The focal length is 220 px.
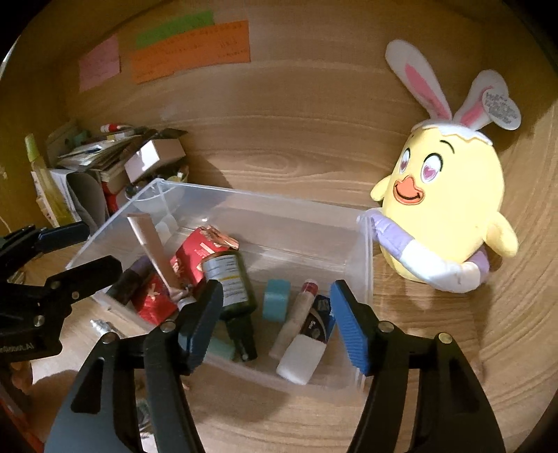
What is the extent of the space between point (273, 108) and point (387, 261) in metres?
0.235

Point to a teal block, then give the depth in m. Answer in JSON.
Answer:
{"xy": [276, 300], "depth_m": 0.172}

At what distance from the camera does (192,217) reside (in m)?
0.265

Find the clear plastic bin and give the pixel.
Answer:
(363, 244)

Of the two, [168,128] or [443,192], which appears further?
[168,128]

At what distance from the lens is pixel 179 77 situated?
231mm

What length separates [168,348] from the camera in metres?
0.061

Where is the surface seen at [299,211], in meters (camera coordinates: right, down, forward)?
(0.024, -0.020, 0.211)

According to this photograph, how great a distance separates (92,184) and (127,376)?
310 millimetres

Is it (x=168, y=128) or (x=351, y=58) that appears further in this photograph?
(x=168, y=128)

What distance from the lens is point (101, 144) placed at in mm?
215

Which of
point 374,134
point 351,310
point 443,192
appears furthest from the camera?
point 374,134

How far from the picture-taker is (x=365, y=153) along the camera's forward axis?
263 mm

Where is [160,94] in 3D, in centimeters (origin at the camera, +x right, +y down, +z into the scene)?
(-17.8, -21.3, 25.1)

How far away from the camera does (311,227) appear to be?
0.722 feet

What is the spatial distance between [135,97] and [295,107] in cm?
27.1

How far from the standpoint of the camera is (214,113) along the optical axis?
0.266 meters

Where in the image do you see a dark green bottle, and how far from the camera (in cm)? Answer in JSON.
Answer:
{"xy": [228, 279], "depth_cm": 16.8}

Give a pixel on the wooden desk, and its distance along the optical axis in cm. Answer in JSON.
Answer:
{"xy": [279, 167], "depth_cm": 30.6}

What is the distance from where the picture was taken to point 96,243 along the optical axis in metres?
0.164

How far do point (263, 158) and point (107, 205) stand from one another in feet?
0.881
